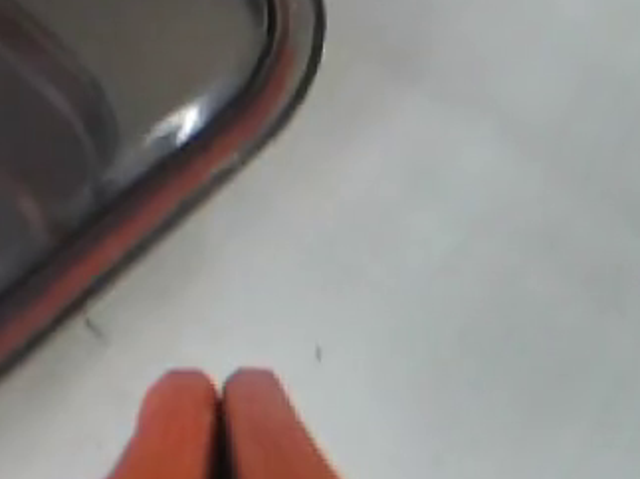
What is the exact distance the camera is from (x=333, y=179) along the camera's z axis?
30.2cm

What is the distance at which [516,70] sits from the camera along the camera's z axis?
34.3 centimetres

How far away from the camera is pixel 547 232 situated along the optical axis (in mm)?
313

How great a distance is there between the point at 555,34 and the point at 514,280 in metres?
0.104

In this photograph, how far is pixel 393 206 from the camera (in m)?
0.303

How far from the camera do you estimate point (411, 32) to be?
0.340 metres

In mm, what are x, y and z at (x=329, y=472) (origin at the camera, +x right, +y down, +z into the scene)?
(1, 22, 94)

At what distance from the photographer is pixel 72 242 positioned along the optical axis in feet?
0.664

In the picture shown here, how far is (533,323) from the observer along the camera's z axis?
0.972 feet

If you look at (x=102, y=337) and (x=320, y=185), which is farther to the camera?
(x=320, y=185)

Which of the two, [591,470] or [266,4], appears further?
[591,470]

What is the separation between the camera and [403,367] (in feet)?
0.914

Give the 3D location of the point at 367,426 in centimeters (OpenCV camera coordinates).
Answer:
(1.2, 5.0, 26.7)

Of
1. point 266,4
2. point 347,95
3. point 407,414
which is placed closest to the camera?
point 266,4

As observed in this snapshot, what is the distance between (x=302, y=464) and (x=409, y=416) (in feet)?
0.597

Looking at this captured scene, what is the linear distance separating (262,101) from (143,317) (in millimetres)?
72

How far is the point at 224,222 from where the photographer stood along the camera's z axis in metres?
0.285

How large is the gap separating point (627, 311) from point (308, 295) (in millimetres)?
98

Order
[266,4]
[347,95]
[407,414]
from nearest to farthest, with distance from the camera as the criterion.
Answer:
[266,4]
[407,414]
[347,95]

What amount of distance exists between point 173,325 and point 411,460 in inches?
2.85

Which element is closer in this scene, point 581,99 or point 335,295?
point 335,295

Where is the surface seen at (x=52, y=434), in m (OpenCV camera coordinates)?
(-0.068, 0.049, 0.244)

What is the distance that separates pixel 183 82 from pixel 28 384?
0.089 m
